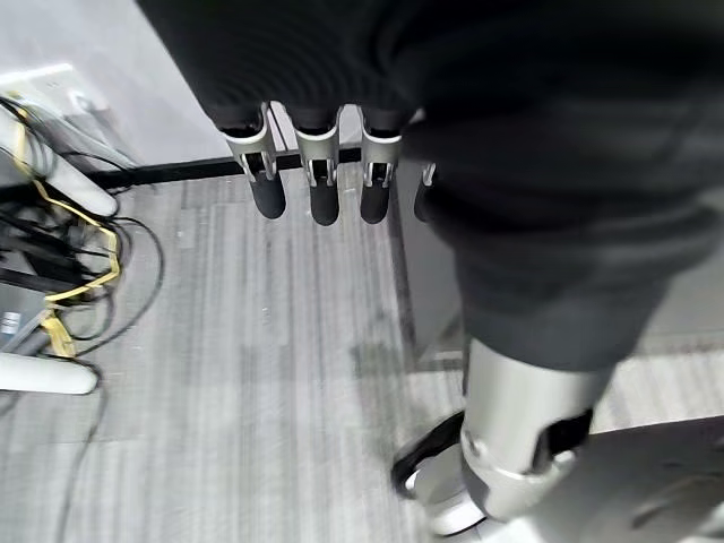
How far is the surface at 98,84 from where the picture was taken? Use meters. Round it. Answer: roughly 0.56 m
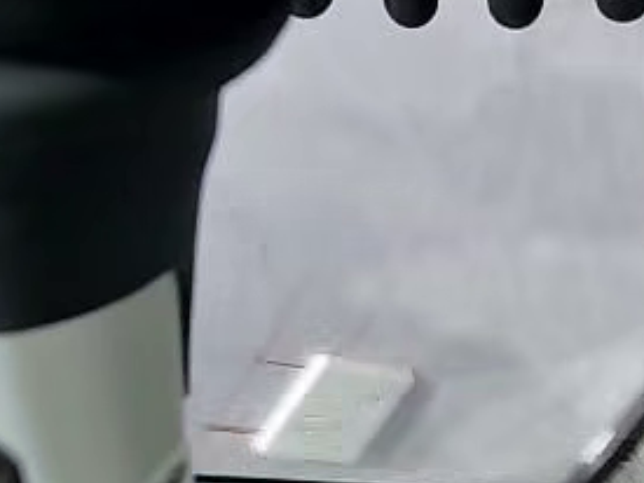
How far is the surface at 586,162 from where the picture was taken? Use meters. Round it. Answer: roughly 0.47 m
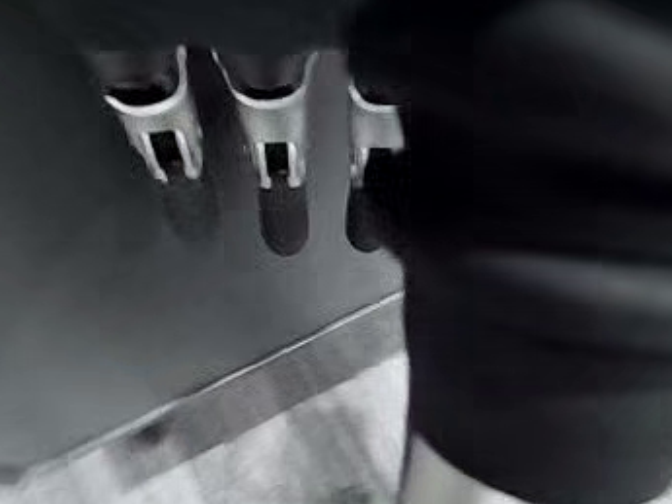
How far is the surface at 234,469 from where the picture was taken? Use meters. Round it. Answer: roughly 0.62 m
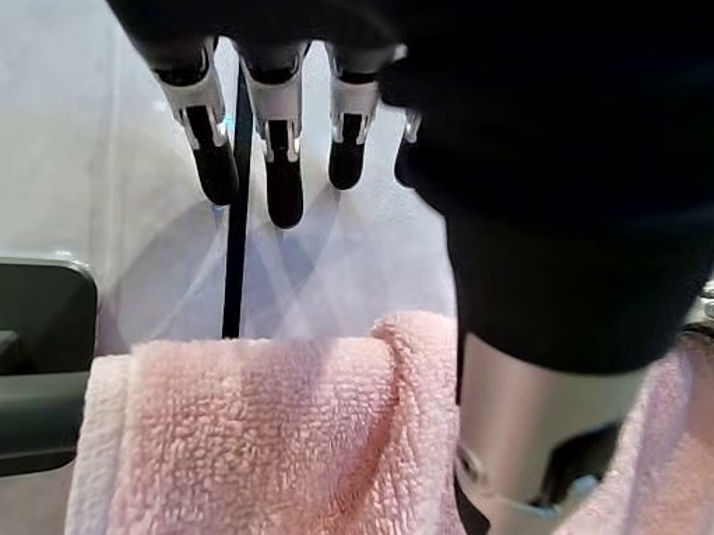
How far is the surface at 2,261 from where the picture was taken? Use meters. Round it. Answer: roughly 0.13 m
